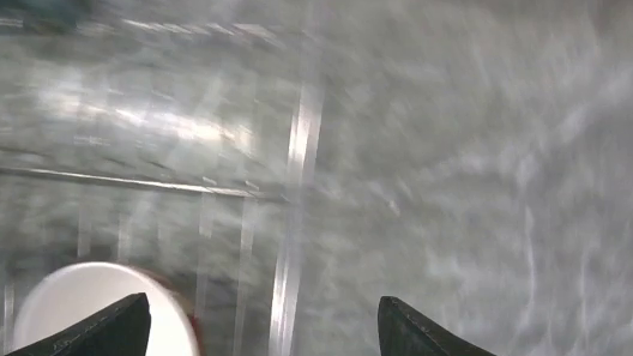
Input: Camera-to-dish rack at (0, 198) range? (in m) Answer in JSON.
Output: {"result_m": 0.378}
Input: quick check: the dish rack left or right of the tool tip
Answer in JSON.
Output: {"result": "left"}
